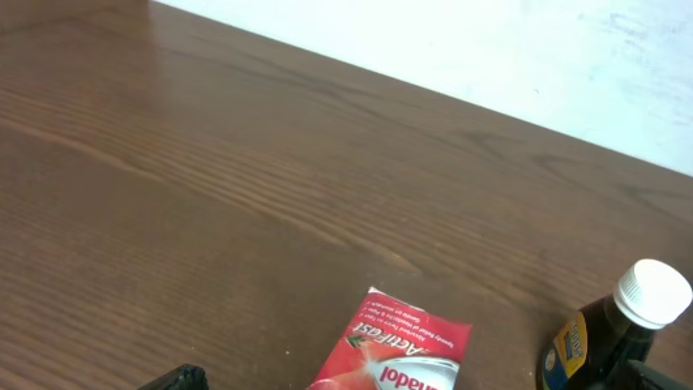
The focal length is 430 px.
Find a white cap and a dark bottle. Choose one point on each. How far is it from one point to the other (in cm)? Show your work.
White cap: at (654, 295), depth ≈ 20.2 cm
Dark bottle: at (604, 338), depth ≈ 22.3 cm
Difference in the image plane ≈ 2.9 cm
Depth difference = 22.3 − 20.2 = 2.1 cm
Straight-line distance = √(difference in the image plane² + depth difference²) = √(2.9² + 2.1²) = 3.6 cm
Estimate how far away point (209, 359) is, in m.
0.24
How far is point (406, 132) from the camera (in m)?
0.50
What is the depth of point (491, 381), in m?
0.28
